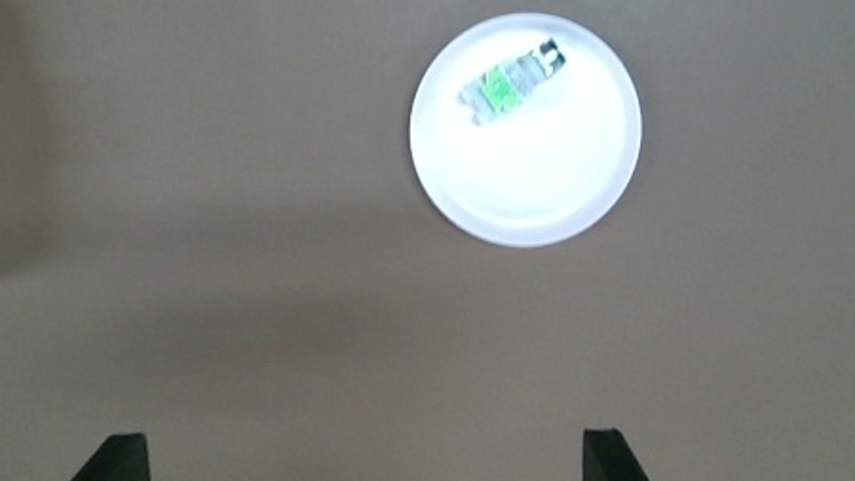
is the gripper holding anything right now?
No, there's nothing between the gripper's fingers.
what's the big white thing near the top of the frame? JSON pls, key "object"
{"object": "plate"}
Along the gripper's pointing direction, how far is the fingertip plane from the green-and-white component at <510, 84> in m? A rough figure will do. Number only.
0.42
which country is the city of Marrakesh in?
Morocco
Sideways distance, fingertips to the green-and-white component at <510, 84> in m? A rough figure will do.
0.09 right
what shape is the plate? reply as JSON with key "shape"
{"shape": "round"}
